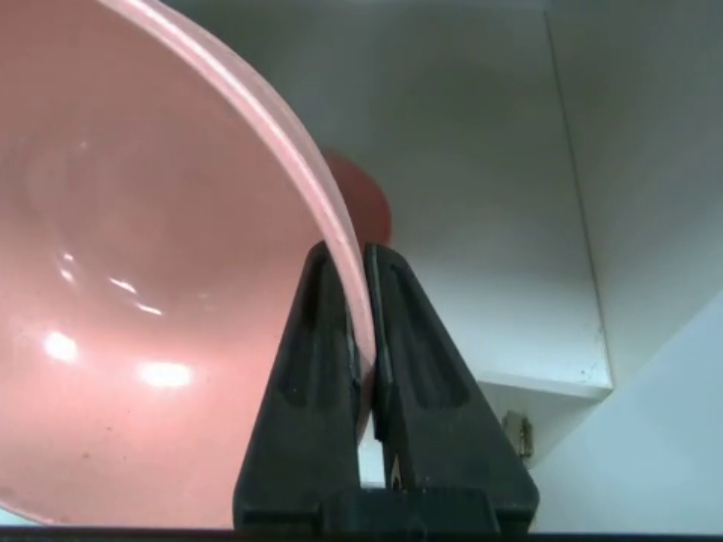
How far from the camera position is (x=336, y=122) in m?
0.500

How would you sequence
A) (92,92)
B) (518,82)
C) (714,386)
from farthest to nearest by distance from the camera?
1. (518,82)
2. (714,386)
3. (92,92)

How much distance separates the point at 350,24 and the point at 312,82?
99 millimetres

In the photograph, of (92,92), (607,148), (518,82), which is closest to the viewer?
(92,92)

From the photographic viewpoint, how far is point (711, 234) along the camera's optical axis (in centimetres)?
21.9

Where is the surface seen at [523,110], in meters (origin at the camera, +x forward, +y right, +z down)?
(0.513, 0.163, -0.162)

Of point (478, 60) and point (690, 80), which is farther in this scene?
point (478, 60)

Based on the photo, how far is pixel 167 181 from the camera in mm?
143

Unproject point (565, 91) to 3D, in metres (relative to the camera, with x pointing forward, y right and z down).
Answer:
(0.498, 0.198, -0.176)

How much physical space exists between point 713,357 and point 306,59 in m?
0.498

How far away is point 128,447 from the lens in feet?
0.495

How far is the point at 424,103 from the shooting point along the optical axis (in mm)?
524

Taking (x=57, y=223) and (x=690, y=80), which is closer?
(x=57, y=223)

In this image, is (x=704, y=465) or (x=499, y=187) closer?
(x=704, y=465)

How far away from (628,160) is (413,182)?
6.77 inches

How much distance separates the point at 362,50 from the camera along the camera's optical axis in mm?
572

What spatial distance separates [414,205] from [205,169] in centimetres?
29.8

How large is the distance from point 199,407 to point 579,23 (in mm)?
497

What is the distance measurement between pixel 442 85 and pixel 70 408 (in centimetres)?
49.8

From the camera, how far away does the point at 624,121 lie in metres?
0.333

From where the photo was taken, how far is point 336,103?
0.521m

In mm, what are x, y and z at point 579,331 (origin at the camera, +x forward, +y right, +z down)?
(334, 141, 40)

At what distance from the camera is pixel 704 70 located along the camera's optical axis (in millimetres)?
240
